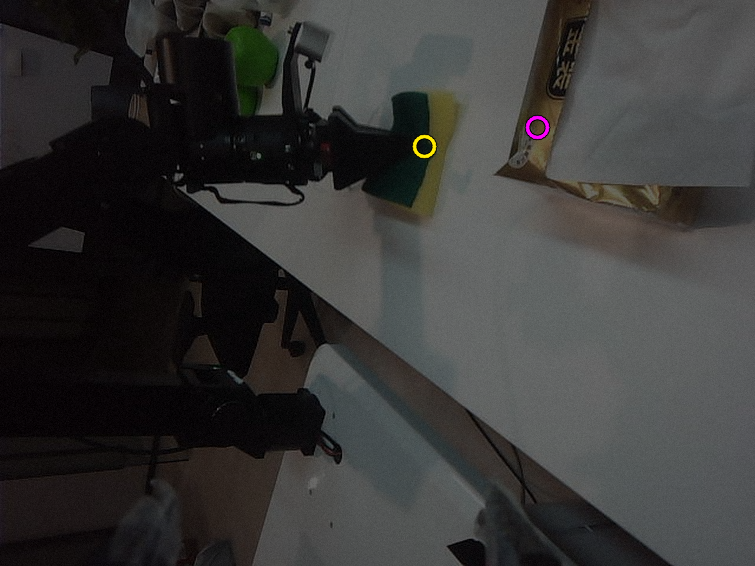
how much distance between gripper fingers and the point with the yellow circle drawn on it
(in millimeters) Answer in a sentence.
The gap between the jaw tips and the point with the yellow circle drawn on it is about 396 millimeters.
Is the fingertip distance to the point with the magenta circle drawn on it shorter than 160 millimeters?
no
